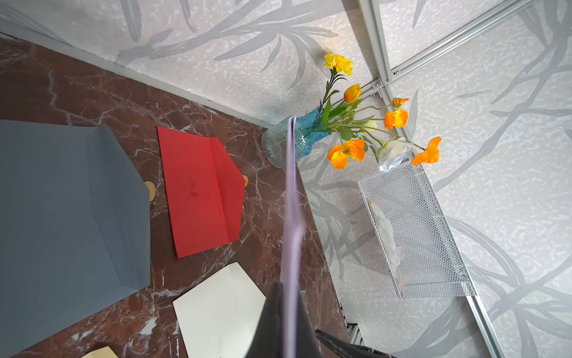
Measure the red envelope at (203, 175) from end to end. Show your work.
Actual size ≈ 21.9 cm
Opposite edges: (198, 136), (215, 247)
Size in the image = √((215 − 198)² + (247 − 136)²) = 112 px
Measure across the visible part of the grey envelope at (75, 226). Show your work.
Actual size ≈ 22.2 cm
Opposite edges: (75, 126), (75, 323)
Size in the image = 323 − 126 = 197 px
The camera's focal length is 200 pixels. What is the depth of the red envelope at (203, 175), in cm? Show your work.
Depth = focal length × actual size ÷ size in the image = 200 × 21.9 ÷ 112 = 39.1 cm
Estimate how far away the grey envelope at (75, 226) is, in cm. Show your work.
Depth = focal length × actual size ÷ size in the image = 200 × 22.2 ÷ 197 = 22.5 cm
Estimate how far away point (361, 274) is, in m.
0.740
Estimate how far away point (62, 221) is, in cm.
22.9
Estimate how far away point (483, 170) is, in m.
0.571
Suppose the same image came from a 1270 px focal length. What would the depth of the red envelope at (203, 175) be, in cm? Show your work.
Depth = focal length × actual size ÷ size in the image = 1270 × 21.9 ÷ 112 = 248.3 cm
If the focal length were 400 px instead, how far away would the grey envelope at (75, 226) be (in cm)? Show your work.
Depth = focal length × actual size ÷ size in the image = 400 × 22.2 ÷ 197 = 45.1 cm
